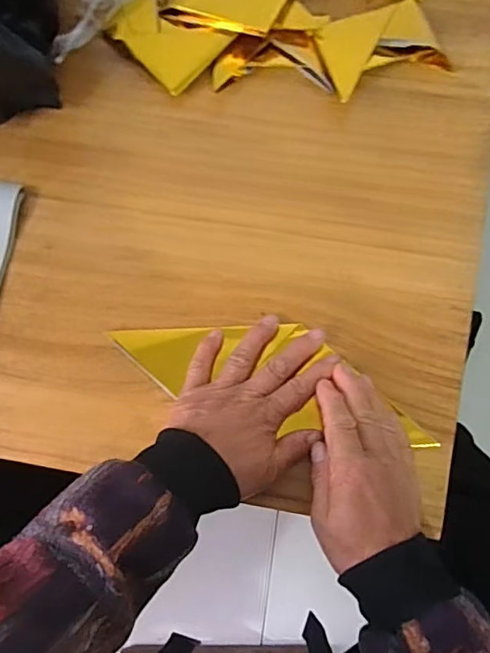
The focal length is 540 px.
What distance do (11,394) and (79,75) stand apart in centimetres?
27.7

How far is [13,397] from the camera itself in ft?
1.356

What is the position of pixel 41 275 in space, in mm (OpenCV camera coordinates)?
(-165, -33, 448)

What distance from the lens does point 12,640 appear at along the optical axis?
0.803ft

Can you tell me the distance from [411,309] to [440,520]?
0.162 m

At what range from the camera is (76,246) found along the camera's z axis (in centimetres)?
45.5

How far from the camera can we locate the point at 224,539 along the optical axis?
0.785m

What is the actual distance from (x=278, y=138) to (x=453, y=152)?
14.1cm

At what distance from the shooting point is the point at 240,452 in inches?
13.92

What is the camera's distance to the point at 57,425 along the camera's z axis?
1.337ft

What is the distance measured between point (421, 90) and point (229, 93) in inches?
6.24

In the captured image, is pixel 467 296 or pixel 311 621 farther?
pixel 311 621

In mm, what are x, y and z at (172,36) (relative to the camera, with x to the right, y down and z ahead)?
(-61, -228, 498)

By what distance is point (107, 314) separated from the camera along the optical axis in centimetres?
43.8

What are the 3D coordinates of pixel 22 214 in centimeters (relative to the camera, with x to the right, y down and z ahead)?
(-18.0, -8.1, 45.9)

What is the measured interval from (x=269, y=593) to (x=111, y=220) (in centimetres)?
60.8

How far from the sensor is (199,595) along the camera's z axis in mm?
777

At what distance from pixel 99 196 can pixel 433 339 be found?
0.964 ft

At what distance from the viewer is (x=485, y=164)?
457mm
